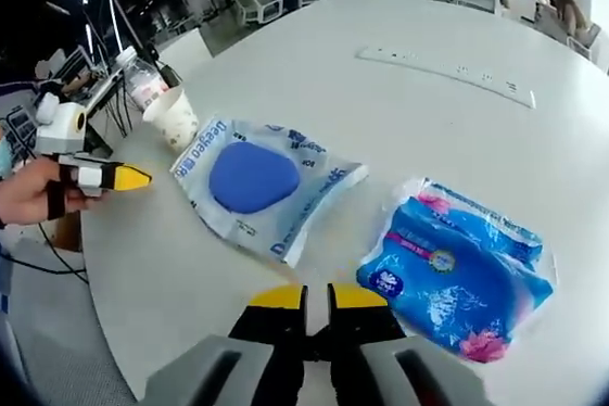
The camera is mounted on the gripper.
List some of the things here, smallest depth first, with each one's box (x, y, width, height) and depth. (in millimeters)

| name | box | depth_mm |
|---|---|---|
| blue tissue package | [357, 179, 196, 184] | 117 |
| white wet wipes pack | [170, 117, 198, 150] | 207 |
| paper cup | [143, 87, 56, 67] | 231 |
| clear plastic bottle | [116, 46, 52, 65] | 237 |
| office chair | [158, 28, 55, 53] | 1528 |

